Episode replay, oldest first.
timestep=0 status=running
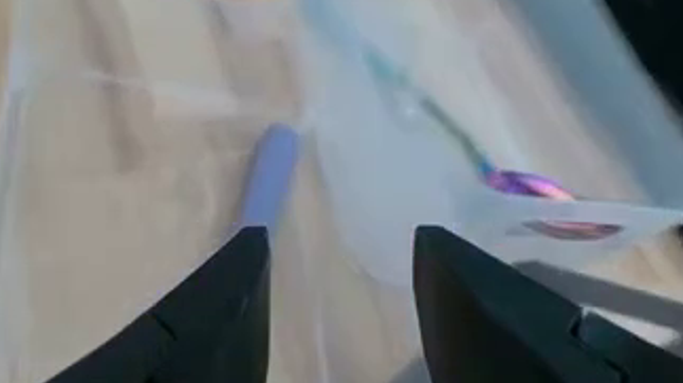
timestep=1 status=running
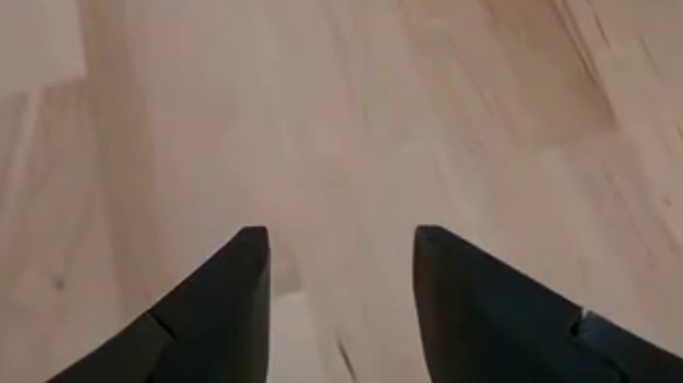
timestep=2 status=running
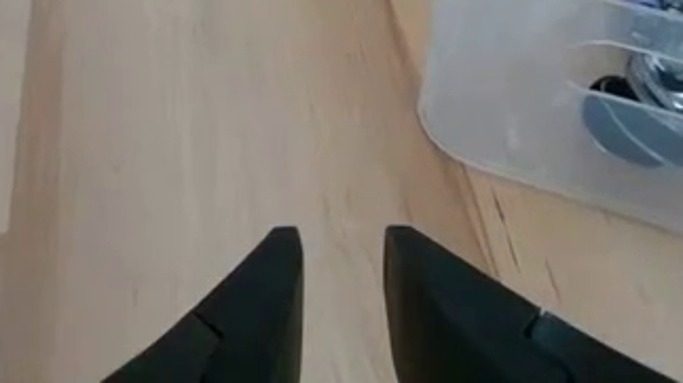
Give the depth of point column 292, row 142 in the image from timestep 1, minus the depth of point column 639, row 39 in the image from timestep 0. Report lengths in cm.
-207.1cm.

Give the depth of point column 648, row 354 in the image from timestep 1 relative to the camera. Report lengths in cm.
7.0cm.

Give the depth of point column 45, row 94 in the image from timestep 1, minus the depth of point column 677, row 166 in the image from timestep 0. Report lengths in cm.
-20.3cm.

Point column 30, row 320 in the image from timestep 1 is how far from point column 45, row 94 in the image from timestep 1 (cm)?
6.6cm.

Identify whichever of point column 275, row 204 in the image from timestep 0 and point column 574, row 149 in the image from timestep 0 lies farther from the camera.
Point column 574, row 149 in the image from timestep 0.

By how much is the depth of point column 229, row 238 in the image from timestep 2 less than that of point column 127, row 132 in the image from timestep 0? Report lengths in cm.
7.6cm.

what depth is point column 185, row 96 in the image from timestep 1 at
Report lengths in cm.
19.4cm.

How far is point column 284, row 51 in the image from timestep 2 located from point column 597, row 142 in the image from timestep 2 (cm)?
11.1cm.

